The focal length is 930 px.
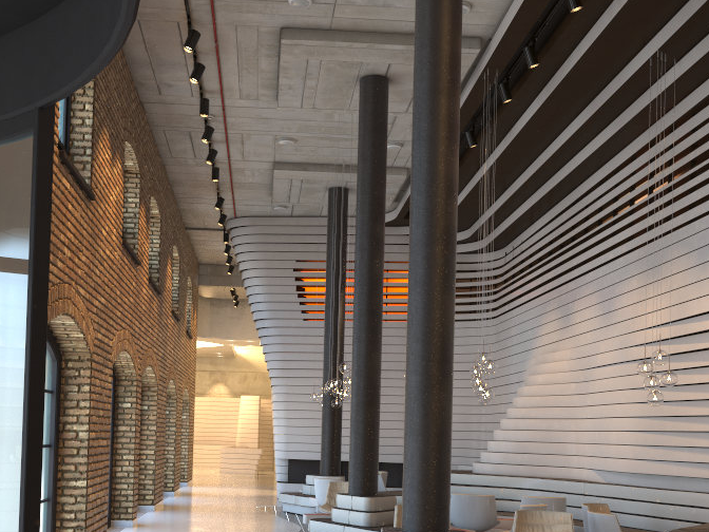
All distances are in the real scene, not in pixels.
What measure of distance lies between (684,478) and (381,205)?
5004 millimetres

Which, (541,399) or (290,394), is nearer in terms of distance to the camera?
(541,399)

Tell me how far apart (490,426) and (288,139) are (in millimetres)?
7458

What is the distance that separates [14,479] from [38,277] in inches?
25.4

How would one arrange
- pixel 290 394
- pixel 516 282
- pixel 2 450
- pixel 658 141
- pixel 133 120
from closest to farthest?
1. pixel 2 450
2. pixel 658 141
3. pixel 133 120
4. pixel 516 282
5. pixel 290 394

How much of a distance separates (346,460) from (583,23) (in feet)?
38.1

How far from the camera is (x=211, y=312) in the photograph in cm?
3264

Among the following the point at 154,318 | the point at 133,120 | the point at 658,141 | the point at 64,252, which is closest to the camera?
the point at 64,252

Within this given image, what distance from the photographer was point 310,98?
1310 cm

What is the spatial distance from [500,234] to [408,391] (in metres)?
11.5

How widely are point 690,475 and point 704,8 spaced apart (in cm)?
513

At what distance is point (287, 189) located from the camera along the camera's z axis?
17.7m

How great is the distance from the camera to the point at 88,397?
9.81m

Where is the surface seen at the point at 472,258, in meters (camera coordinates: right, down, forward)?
(2.49, -0.14, 20.22)

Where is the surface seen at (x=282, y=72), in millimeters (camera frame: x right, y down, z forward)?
(-923, -2407, 12208)

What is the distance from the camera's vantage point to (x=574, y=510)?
1276 centimetres

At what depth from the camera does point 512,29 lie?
1079 cm

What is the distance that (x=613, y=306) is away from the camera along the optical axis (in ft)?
42.0

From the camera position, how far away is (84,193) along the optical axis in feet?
31.2

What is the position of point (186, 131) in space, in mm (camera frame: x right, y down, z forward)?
(-2647, -2083, 14962)

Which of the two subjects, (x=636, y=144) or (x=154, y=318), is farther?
(x=154, y=318)

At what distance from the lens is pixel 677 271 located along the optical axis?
1093 centimetres
